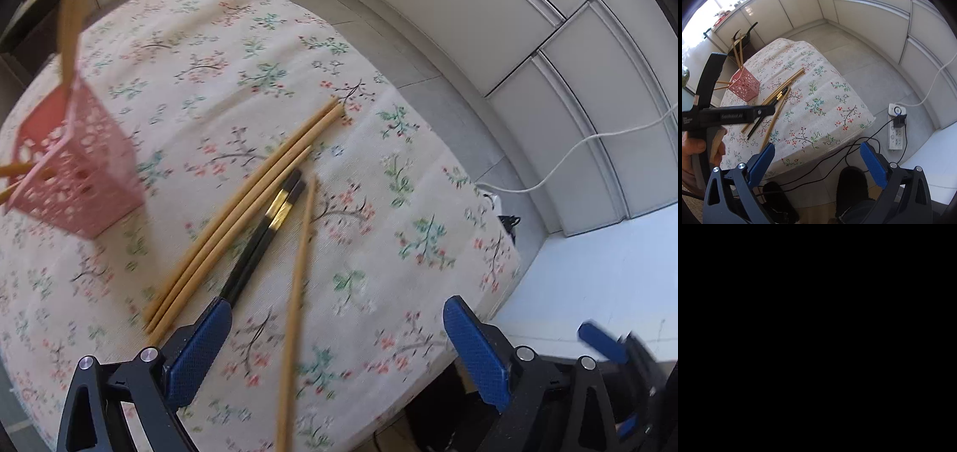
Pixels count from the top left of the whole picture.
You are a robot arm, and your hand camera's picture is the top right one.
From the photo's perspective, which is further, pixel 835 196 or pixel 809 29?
pixel 809 29

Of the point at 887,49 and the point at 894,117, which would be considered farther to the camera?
the point at 887,49

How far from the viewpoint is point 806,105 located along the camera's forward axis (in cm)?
25.6

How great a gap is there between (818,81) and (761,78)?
0.249 metres

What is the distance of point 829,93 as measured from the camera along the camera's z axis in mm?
249

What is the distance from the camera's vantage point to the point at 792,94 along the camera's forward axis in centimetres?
28.3

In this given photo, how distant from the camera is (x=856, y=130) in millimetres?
204

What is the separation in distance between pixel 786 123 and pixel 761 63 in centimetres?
36.4

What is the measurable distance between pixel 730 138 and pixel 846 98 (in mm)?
425

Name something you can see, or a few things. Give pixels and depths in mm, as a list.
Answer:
- pink perforated holder (745, 86): 276 mm

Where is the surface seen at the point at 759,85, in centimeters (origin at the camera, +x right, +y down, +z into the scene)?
(-22.3, -11.0, 35.4)

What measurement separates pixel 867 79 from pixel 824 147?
0.495 m

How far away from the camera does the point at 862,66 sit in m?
0.581

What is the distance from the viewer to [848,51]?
0.666 m

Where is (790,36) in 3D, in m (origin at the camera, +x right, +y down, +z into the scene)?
(-0.344, -0.976, 1.050)

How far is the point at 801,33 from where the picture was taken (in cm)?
102.3

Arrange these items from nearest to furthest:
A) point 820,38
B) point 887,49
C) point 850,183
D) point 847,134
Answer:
point 847,134 → point 850,183 → point 887,49 → point 820,38

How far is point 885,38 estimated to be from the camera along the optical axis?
39.5 centimetres
